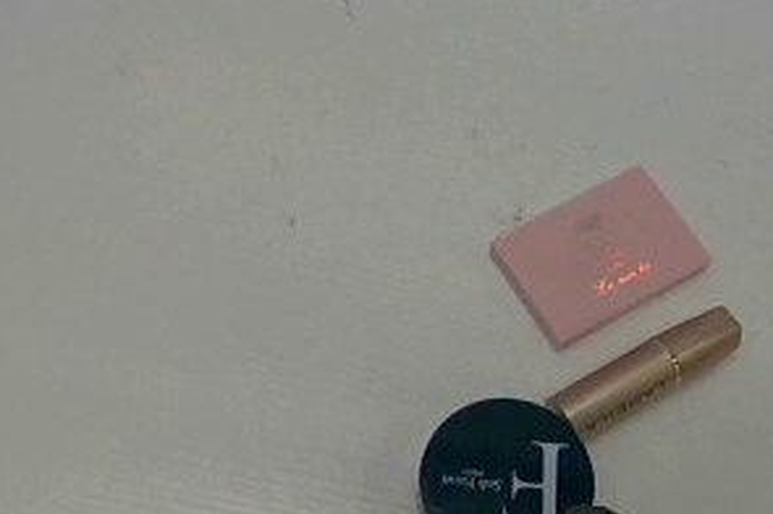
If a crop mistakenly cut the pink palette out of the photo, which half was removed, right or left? right
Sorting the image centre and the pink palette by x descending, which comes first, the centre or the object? the object
